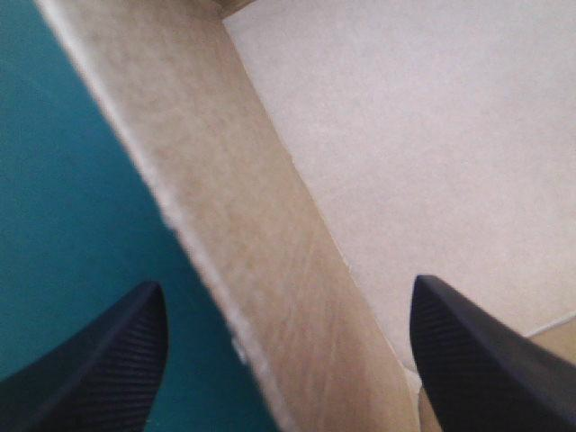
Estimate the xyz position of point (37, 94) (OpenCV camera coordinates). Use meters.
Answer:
(-0.102, -0.041, 0.186)

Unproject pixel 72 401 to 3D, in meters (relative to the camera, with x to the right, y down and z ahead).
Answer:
(-0.033, 0.033, 0.071)

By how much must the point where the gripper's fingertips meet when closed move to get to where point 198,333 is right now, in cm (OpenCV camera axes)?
(-4.1, 3.3, 8.5)

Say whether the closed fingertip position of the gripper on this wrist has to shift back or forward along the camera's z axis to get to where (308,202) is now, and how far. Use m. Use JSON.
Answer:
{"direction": "forward", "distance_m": 0.060}

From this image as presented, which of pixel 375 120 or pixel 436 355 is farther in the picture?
pixel 375 120

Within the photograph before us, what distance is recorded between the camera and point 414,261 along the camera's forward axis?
19.5 cm

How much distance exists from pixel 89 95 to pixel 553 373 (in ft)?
0.595

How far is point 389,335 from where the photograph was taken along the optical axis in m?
0.201

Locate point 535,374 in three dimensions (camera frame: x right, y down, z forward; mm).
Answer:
(40, 29, 72)

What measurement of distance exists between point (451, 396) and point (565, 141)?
13.3 centimetres

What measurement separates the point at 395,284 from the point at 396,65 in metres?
0.094

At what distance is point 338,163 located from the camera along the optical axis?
18.7 centimetres

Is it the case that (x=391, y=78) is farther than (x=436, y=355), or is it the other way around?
(x=391, y=78)

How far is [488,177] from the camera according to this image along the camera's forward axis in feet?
0.612

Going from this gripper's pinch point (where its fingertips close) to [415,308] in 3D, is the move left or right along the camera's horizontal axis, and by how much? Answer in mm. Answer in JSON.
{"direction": "right", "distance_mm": 32}

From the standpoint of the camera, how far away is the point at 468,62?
17.7cm

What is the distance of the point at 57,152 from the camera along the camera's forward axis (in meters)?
0.190

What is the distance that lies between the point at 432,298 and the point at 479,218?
3.96 inches

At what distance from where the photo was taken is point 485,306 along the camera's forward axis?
198 millimetres

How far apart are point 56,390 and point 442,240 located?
6.34 inches

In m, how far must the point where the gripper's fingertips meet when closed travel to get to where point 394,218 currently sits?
0.087

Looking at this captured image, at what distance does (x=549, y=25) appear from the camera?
173 millimetres

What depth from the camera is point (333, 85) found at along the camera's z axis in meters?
0.180

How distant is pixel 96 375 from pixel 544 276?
0.185m
